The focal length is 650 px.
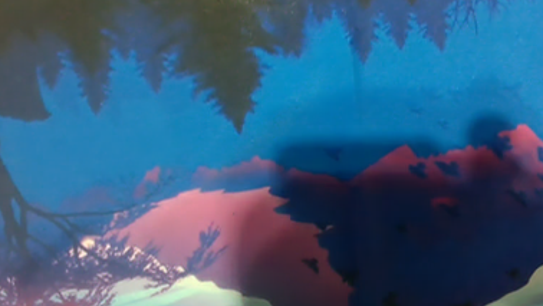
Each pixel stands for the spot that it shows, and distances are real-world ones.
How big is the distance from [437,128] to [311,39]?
0.099 m

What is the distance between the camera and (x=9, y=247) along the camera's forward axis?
1.388ft

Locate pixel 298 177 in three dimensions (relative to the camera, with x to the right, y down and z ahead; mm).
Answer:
(17, 16, 418)

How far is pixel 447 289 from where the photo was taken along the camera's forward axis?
0.434 meters

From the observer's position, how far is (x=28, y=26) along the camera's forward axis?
0.401 meters

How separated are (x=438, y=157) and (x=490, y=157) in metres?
0.034

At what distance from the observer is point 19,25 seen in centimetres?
40.1

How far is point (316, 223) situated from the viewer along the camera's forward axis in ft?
1.393

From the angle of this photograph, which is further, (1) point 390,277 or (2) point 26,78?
(1) point 390,277

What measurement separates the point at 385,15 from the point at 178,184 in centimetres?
16.7

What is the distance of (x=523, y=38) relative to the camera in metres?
0.406

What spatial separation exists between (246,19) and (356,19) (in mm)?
68

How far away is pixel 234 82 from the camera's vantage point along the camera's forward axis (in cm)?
40.7

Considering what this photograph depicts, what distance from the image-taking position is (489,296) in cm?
43.5

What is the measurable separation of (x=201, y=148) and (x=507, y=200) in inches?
7.99

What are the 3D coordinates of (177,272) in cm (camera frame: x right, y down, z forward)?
(-6.2, 7.9, 42.8)

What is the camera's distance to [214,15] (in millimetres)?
401

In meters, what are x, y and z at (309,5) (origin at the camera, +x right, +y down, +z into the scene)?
(0.023, -0.090, 0.401)

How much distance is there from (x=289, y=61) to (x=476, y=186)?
14.7 cm
